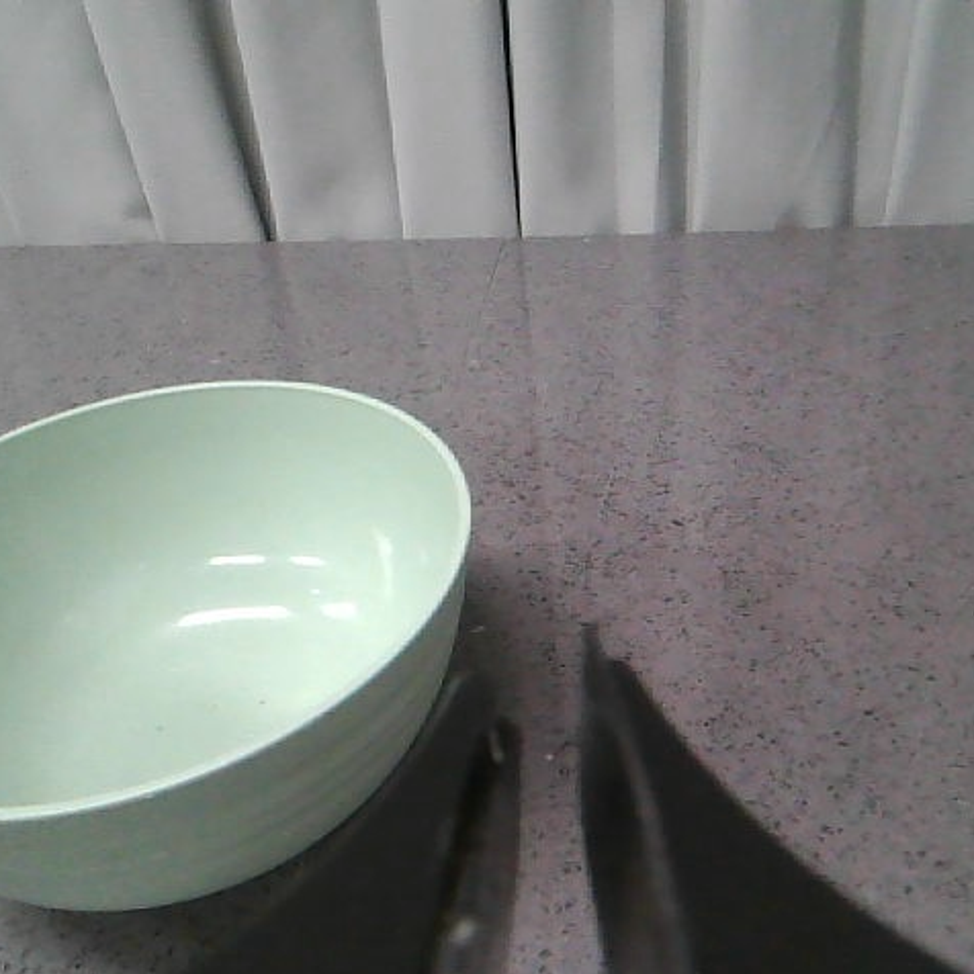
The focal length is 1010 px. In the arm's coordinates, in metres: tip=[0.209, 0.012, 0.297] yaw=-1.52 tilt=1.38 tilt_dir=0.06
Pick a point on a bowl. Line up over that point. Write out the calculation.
Bowl: pixel (144, 616)
Spot straight below the gripper: below the image
Offset right in the image ~ -0.165 m
Offset up in the image ~ 0.220 m
Image right, in the arm's axes = (cos(yaw), sin(yaw)) = (cos(-1.52), sin(-1.52)) = (0.051, -0.999)
Image up, in the arm's axes = (-sin(yaw), cos(yaw)) = (0.999, 0.051)
Move = offset right * image right + offset up * image up = -0.165 * (0.051, -0.999) + 0.220 * (0.999, 0.051) = (0.211, 0.176) m
New position = tip + move = (0.209, 0.012) + (0.211, 0.176) = (0.420, 0.188) m
Length of the move = sqrt(0.211**2 + 0.176**2) = 0.275 m
Lined up before moving (within 0.02 m)? 0.275 >= 0.02, so no
